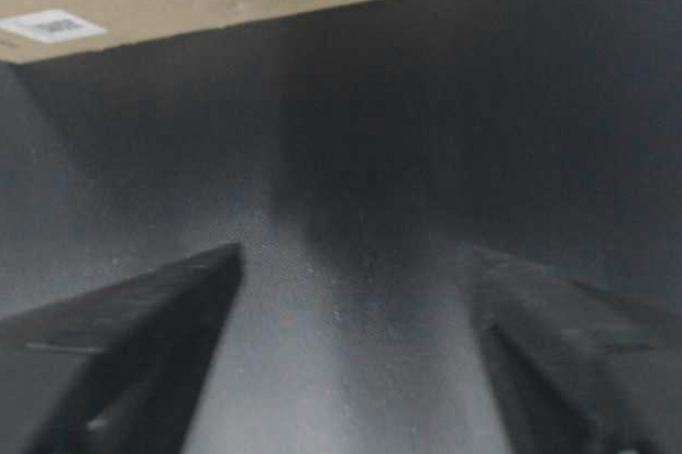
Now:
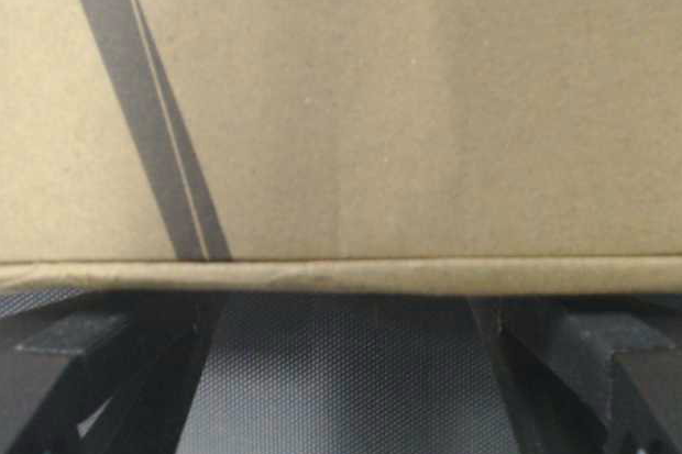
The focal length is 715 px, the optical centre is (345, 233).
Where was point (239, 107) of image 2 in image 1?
out of view
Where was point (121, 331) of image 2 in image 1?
on the gripper
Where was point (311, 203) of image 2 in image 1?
out of view
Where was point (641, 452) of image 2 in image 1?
on the gripper
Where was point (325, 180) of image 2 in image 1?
out of view
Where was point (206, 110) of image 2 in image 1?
out of view
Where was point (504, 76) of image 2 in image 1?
out of view
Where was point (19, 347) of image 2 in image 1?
on the gripper
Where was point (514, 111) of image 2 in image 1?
out of view
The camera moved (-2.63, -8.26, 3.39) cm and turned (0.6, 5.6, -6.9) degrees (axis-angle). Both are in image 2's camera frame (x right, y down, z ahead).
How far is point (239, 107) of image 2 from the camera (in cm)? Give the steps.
Match in image 1: out of view, so can't triangulate
Depth ≈ 8.7 cm
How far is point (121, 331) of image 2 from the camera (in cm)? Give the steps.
Match in image 1: it moves with the camera, so can't triangulate
Depth ≈ 10.1 cm
